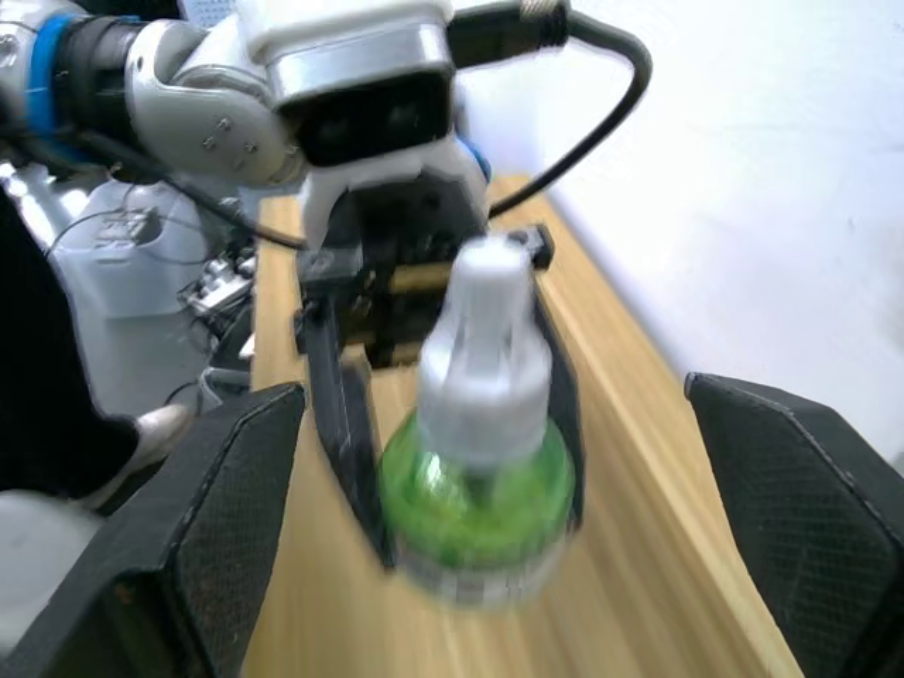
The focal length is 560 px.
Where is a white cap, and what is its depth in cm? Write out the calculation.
Pixel: (485, 366)
Edge pixels: (484, 239), (484, 468)
Size in pixels = 468 - 239 = 229 px
Physical size ≈ 4.4 cm
Depth = focal length × physical size / size in pixels = 560 × 4.4 / 229 = 10.8 cm
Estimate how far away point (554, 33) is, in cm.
13.3
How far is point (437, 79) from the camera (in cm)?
12.4
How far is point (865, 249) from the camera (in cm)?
26.1
